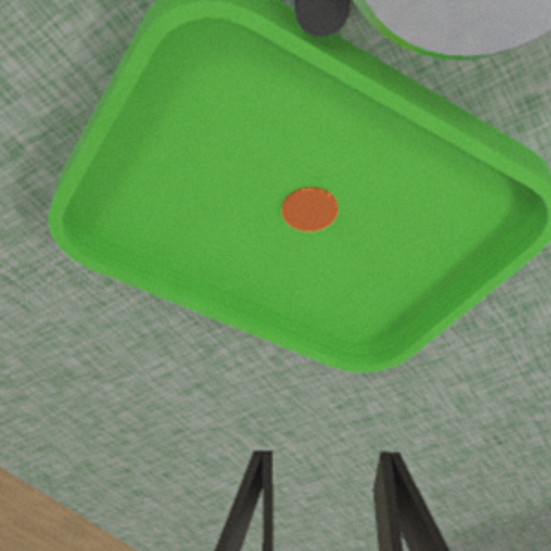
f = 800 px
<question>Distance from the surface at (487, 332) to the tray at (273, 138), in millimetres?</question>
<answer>About 162 mm.</answer>
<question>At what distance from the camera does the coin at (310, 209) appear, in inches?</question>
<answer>Roughly 13.4 in.</answer>
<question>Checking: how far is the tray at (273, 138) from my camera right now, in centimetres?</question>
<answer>The camera is 31.6 cm from the tray at (273, 138).</answer>
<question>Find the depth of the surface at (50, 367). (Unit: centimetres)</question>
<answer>It's 42.6 cm away.</answer>
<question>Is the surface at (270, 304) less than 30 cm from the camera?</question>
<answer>no</answer>
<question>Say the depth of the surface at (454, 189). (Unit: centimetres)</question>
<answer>It's about 33.5 cm away.</answer>
